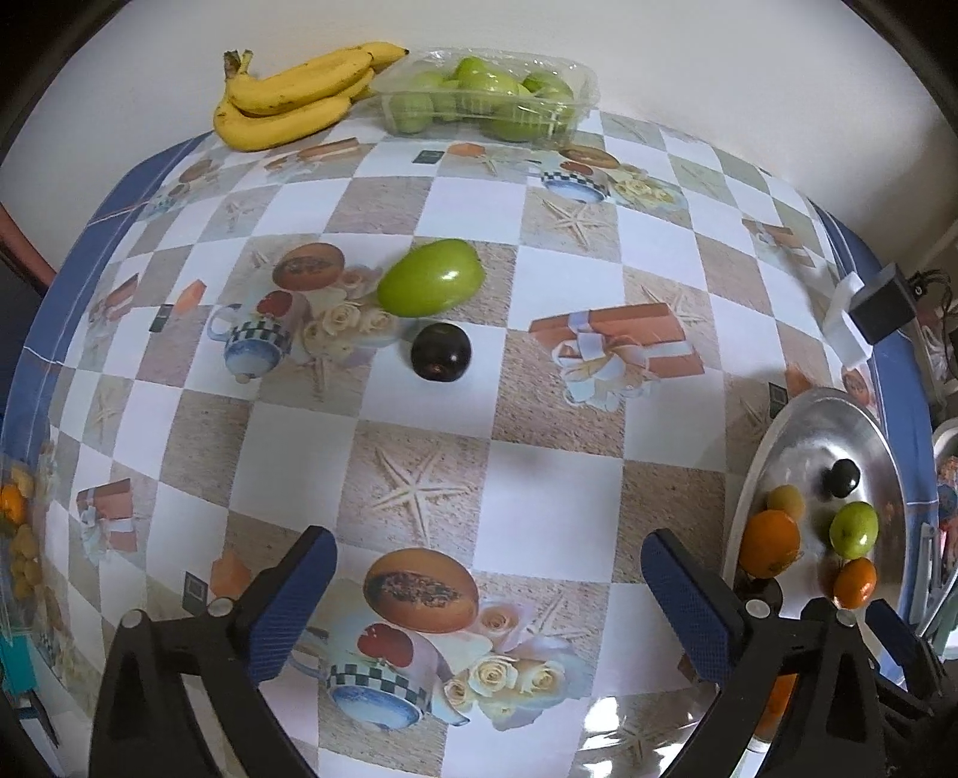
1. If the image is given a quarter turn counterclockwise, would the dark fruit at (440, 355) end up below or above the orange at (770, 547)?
Below
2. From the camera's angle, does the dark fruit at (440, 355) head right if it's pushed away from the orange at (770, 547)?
No
